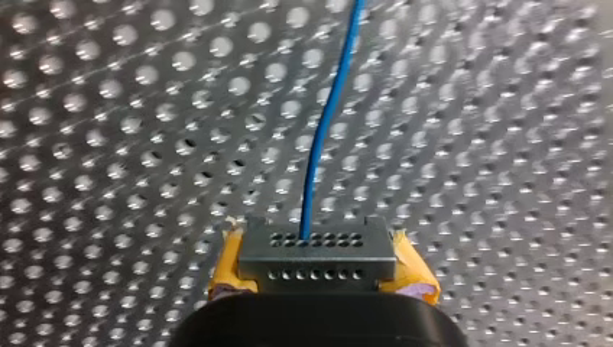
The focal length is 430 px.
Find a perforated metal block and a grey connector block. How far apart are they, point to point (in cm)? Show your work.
Perforated metal block: at (162, 91), depth ≈ 22.0 cm
Grey connector block: at (341, 262), depth ≈ 11.1 cm
Gap in the image plane ≈ 10.6 cm
Depth gap = 22.0 − 11.1 = 10.9 cm
Distance = √(gap in the image plane² + depth gap²) = √(10.6² + 10.9²) = 15.2 cm
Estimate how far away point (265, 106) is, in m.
0.23
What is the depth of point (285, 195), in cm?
24.8
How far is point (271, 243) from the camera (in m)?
0.12
